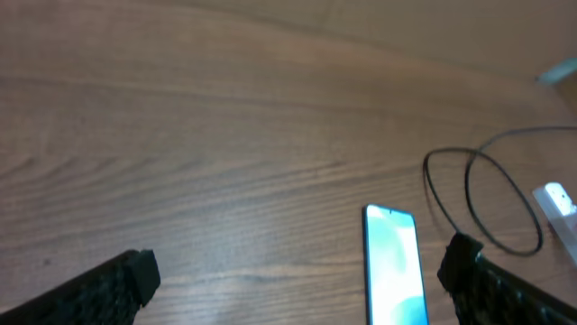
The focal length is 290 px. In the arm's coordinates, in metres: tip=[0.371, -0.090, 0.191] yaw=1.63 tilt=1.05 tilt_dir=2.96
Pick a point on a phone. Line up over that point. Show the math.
Phone: pixel (393, 274)
Where the gripper would land: (199, 311)
Error right in the picture: about 0.209 m
Error up in the picture: about 0.044 m
Picture right, in the arm's axes = (cos(yaw), sin(yaw)) = (cos(1.63), sin(1.63)) = (-0.059, 0.998)
Picture up, in the arm's axes = (-sin(yaw), cos(yaw)) = (-0.998, -0.059)
Move = error right * picture right + error up * picture up = 0.209 * (-0.059, 0.998) + 0.044 * (-0.998, -0.059) = (-0.056, 0.206) m
New position = tip + move = (0.371, -0.090) + (-0.056, 0.206) = (0.315, 0.116) m
Distance to move = sqrt((-0.056)^2 + 0.206^2) = 0.213 m
Lined up before the move (within 0.02 m)? 0.213 >= 0.02, so no
